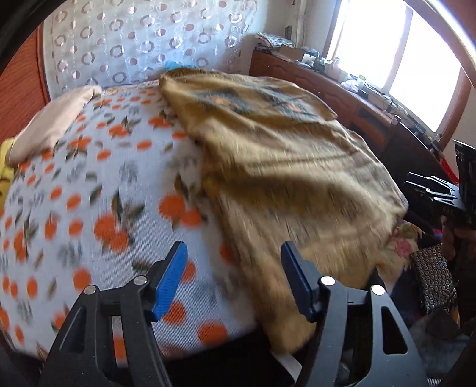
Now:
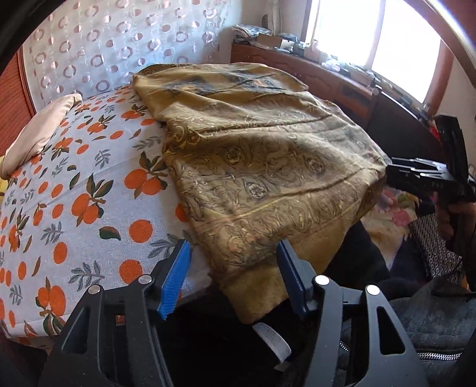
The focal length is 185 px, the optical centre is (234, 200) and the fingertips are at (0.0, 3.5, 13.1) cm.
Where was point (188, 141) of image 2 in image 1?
[234, 174]
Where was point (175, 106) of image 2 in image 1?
[212, 123]
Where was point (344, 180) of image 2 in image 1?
[372, 228]
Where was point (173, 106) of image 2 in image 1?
[210, 123]
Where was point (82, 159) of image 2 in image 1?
[104, 168]
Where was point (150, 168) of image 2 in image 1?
[187, 196]
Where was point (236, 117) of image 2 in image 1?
[274, 146]
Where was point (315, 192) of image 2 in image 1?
[348, 239]
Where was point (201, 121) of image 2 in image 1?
[245, 150]
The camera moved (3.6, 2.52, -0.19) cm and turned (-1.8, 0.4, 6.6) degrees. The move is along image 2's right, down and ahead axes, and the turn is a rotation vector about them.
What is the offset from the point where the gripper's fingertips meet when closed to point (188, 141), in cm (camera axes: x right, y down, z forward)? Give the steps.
In image 1: (234, 174)
Lens distortion: small
Corrected for the turn = (234, 174) rotated by (1.8, -0.4, -6.6) degrees = (229, 168)
Shift in x = 229 - 188 = 41 px
Pixels from centre = 229 - 234 = -5 px
Depth = (focal length * move right - pixels from centre * move ahead) / shift = (185 * 3.6 - (-5) * (-0.19)) / 41 = (666 - 0.95) / 41 = 665.05 / 41 = 16.2 cm
Right of the camera ~ -4.3 cm
Down from the camera ~ -5.5 cm
Offset = (right, down, depth) - fingertips = (-4.3, -5.5, 16.2) - (0.0, 3.5, 13.1) = (-4.3, -9.0, 3.1) cm
Between the fingers? no
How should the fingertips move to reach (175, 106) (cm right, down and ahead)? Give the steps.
In image 1: (212, 123)
Lens distortion: too large to triangulate
Estimated depth ~ 20.4 cm
Right of the camera ~ -7.5 cm
Down from the camera ~ -11.9 cm
Offset = (right, down, depth) - fingertips = (-7.5, -11.9, 20.4) - (0.0, 3.5, 13.1) = (-7.5, -15.4, 7.3) cm
Between the fingers? no
